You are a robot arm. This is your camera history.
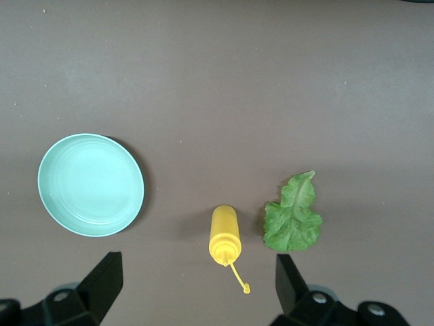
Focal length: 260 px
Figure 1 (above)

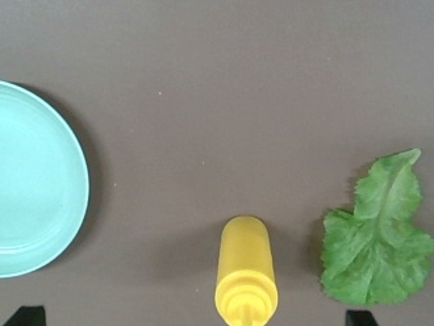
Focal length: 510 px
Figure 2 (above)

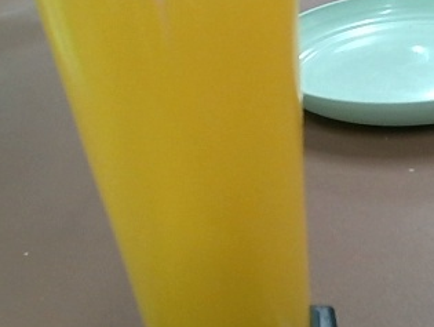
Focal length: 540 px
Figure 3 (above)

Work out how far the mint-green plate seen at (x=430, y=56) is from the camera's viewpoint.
~34 centimeters
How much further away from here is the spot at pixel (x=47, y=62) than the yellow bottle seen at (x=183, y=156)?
~43 centimeters
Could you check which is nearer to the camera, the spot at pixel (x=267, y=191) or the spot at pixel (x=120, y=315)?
the spot at pixel (x=267, y=191)
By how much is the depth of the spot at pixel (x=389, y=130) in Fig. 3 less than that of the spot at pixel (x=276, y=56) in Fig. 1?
17 centimeters
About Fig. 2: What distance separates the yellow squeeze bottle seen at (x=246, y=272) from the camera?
~39 centimeters
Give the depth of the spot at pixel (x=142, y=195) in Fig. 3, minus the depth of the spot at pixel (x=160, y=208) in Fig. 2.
-43 centimeters
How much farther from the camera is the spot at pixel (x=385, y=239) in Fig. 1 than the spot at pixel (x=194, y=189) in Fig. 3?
44 centimeters
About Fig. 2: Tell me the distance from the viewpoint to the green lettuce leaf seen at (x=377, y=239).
~50 centimeters
